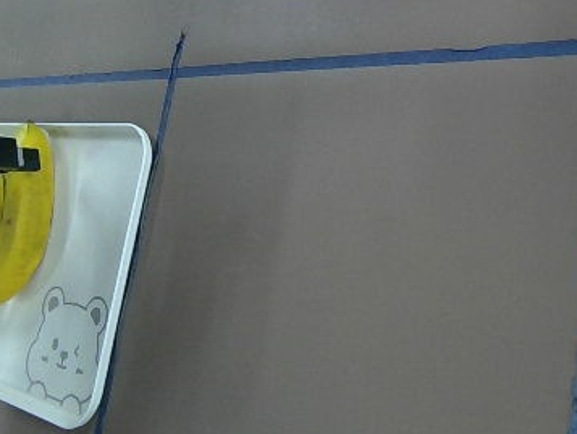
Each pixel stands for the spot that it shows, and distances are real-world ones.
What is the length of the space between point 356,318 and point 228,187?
0.547 feet

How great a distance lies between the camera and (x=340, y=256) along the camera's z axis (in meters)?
0.522

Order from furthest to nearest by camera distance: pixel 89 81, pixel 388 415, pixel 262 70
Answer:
pixel 89 81 > pixel 262 70 > pixel 388 415

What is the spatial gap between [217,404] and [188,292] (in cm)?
9.3

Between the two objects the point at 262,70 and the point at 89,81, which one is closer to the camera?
the point at 262,70

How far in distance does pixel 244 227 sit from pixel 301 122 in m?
0.093

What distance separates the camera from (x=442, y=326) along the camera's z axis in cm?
46.0

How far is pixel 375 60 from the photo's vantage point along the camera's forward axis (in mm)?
528

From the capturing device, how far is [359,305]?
1.654 ft

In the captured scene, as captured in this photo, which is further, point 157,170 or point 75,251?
point 75,251

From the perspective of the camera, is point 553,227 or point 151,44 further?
point 151,44

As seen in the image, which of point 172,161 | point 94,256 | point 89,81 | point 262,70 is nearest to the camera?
point 262,70

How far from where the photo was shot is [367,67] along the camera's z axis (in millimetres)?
533

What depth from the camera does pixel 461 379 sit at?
0.446 metres

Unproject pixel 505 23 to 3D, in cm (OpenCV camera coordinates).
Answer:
(13.9, -12.4, 46.3)

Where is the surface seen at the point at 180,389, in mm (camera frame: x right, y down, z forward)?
(-83, 132, 604)

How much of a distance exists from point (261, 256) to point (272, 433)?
125 mm

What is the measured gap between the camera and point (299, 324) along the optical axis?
1.756ft

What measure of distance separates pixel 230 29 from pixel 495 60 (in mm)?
262

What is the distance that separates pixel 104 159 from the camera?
2.373 feet

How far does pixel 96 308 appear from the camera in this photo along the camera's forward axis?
689mm

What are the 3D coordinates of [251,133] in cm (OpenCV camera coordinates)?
(-3.0, -6.7, 60.1)

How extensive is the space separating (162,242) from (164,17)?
0.217 meters
